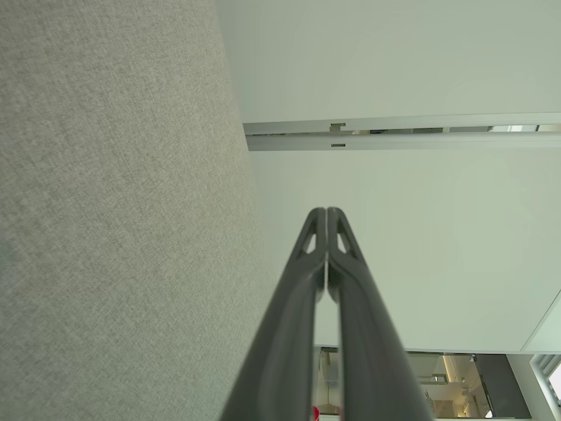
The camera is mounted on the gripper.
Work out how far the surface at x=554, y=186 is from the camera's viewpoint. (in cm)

61.4cm or so.

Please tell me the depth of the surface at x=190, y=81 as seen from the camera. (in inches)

Close to 10.2in.

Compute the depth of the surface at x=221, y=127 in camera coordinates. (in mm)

About 320mm.

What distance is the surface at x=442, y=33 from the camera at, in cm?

50.4cm or so.

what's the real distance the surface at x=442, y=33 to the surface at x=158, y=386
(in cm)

Roughly 68.4cm in a straight line.

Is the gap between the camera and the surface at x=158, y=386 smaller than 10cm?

no

